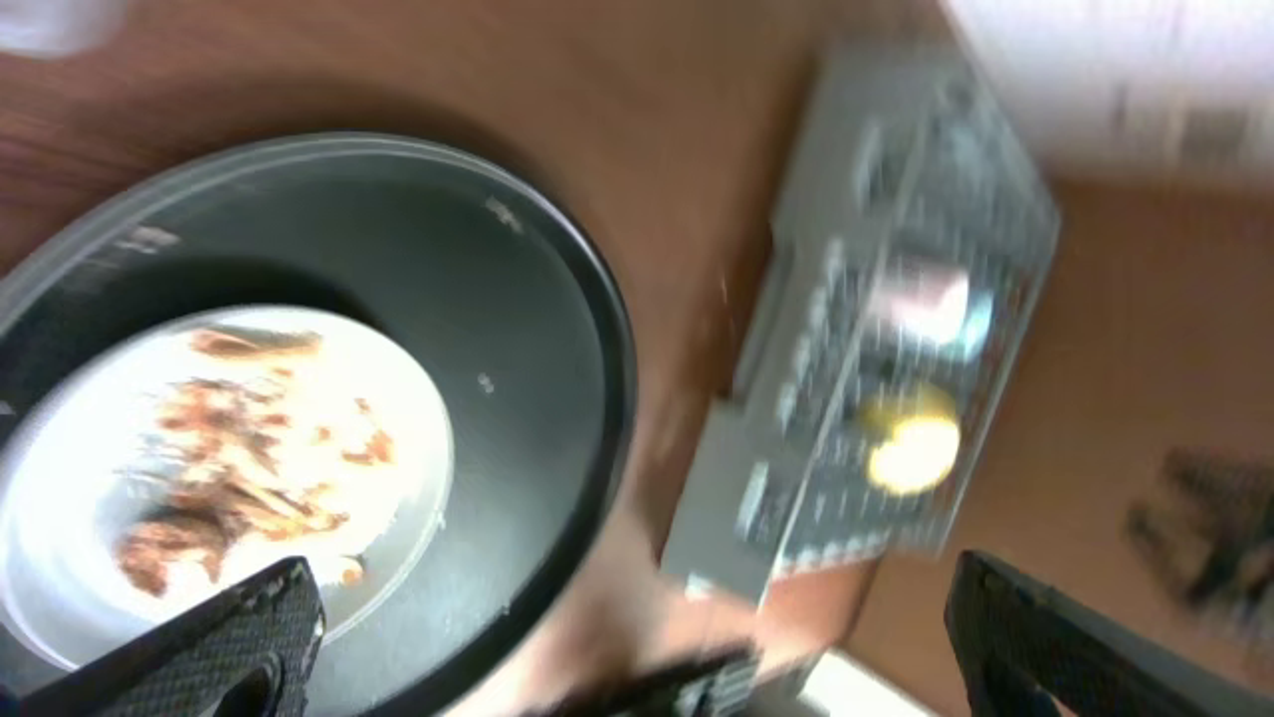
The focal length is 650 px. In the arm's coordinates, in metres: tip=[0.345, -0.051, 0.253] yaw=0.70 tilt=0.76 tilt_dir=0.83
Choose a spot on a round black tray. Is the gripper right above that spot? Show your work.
Round black tray: pixel (373, 228)
Where the gripper would land: (212, 274)
Gap right in the picture ≈ 0.071 m
Gap up in the picture ≈ 0.011 m
Picture right, in the arm's axes = (cos(yaw), sin(yaw)) = (cos(0.70), sin(0.70)) = (0.765, 0.644)
Picture up, in the arm's axes = (-sin(yaw), cos(yaw)) = (-0.644, 0.765)
Move = gap right * picture right + gap up * picture up = 0.071 * (0.765, 0.644) + 0.011 * (-0.644, 0.765) = (0.047, 0.054) m
Target = tip + move = (0.345, -0.051) + (0.047, 0.054) = (0.392, 0.003) m
Distance to move = sqrt(0.047^2 + 0.054^2) = 0.072 m
Lined up (within 0.02 m)? 0.072 >= 0.02, so no
